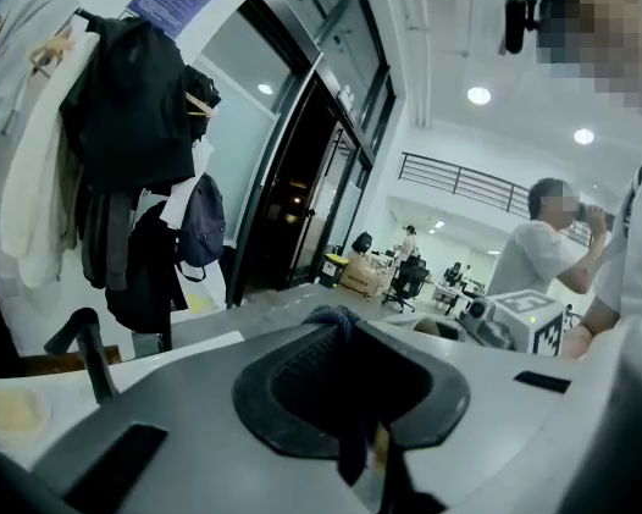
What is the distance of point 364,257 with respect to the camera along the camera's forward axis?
3561 millimetres

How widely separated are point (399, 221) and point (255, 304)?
4938 millimetres

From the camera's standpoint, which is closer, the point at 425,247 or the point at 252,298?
the point at 252,298

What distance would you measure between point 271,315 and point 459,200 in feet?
16.37

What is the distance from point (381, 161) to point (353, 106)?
1485 mm

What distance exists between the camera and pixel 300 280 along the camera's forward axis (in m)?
2.98

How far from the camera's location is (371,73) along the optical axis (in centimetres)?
232.6

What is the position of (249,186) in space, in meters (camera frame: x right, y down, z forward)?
(-0.659, -0.625, 1.554)

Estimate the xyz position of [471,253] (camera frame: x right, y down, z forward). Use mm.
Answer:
(4490, 9, 4501)

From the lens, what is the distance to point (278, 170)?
1.62m

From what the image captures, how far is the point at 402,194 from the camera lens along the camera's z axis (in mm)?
4504

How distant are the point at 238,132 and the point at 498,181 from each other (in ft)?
19.03

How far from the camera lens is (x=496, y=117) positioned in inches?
103.98

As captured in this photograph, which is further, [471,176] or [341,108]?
[471,176]

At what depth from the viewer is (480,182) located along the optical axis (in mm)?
3561

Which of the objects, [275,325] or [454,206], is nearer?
[275,325]

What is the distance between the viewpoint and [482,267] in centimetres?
433.7
